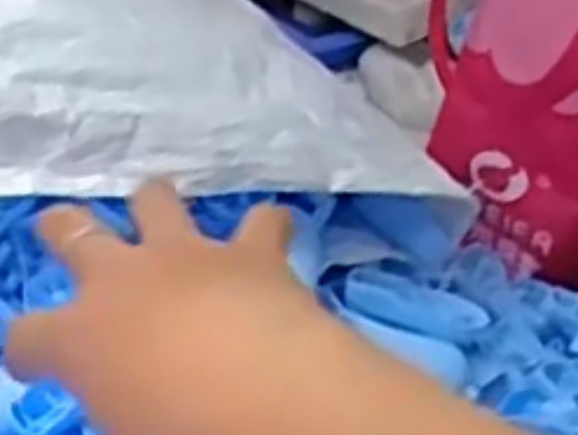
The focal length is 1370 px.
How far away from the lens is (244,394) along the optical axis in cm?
32.6

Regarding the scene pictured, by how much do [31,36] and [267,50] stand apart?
13.6 centimetres

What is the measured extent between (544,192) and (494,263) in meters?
0.050

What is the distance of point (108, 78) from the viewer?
0.600 m

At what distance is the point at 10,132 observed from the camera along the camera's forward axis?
557 millimetres

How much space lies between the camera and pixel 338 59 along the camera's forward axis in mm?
1100

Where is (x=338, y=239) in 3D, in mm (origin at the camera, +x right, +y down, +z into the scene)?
(24, 11, 681)

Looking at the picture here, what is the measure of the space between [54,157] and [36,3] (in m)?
0.074

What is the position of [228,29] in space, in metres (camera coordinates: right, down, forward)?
(-0.030, -0.093, 0.671)

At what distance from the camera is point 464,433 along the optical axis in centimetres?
31.3

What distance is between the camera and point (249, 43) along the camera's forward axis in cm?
66.6

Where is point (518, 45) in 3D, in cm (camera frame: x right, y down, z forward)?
(13.1, -9.9, 79.2)

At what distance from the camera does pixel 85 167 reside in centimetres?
57.4

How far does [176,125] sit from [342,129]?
10.1cm

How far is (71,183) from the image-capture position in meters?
0.571

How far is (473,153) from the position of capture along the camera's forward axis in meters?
0.832
